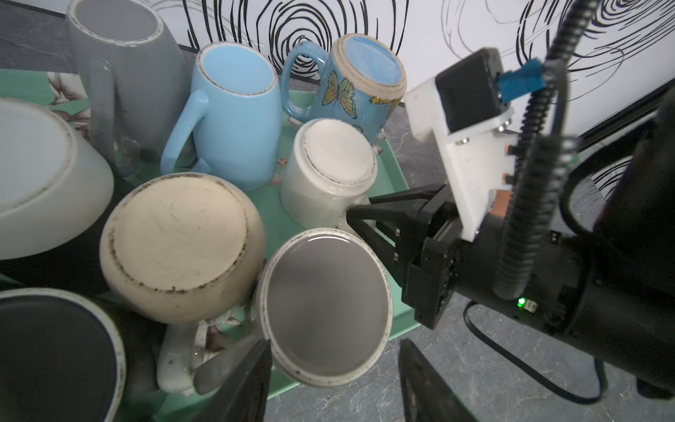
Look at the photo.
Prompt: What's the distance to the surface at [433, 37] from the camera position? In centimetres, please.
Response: The camera is separated from the surface at [433, 37] by 38.3 cm.

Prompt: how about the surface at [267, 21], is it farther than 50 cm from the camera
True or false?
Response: False

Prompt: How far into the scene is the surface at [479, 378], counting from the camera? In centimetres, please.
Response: By my estimate, the surface at [479, 378] is 26.7 cm from the camera.

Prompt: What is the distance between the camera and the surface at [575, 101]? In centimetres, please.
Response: The camera's distance to the surface at [575, 101] comes out to 52.7 cm.

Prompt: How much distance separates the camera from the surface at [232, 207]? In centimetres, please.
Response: The image puts the surface at [232, 207] at a depth of 14.6 cm.

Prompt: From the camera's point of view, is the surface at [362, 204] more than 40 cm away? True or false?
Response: False

